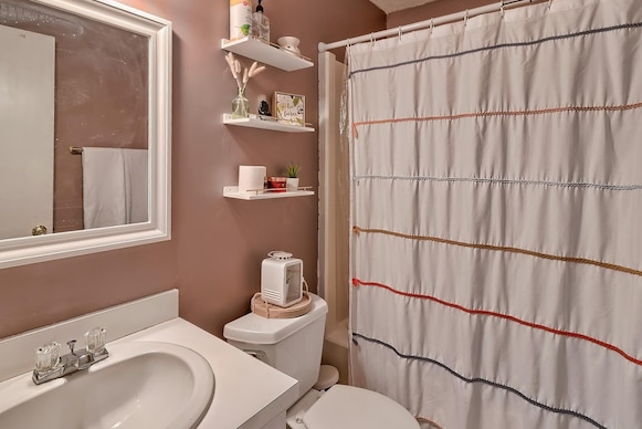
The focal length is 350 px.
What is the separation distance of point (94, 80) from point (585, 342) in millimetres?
1861

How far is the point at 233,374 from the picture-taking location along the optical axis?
0.93 meters

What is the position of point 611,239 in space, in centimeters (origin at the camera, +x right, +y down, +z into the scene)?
(102, 9, 122)

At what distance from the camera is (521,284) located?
4.50ft

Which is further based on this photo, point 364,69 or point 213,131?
point 364,69

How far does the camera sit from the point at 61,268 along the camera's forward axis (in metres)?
0.96

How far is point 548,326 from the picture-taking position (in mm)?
1326

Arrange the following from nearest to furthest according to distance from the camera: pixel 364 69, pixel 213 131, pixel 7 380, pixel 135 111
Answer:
pixel 7 380 < pixel 135 111 < pixel 213 131 < pixel 364 69

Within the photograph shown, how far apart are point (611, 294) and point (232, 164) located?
4.84ft

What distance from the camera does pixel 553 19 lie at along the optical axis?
50.1 inches

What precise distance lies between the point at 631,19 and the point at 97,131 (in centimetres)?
174

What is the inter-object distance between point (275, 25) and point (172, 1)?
522mm

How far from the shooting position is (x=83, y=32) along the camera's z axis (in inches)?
38.5

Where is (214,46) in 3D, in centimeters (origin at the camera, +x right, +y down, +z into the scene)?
(-40, -63, 130)

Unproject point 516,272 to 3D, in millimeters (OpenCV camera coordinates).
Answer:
(780, 232, 1383)

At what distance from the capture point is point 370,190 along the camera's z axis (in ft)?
5.61

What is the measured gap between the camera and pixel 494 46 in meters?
1.38

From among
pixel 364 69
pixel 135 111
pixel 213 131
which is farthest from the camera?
pixel 364 69

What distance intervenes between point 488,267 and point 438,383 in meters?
0.60

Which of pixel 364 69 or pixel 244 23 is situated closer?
pixel 244 23

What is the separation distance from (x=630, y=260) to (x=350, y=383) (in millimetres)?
1323

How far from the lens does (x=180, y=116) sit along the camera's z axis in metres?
1.21

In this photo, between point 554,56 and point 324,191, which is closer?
point 554,56
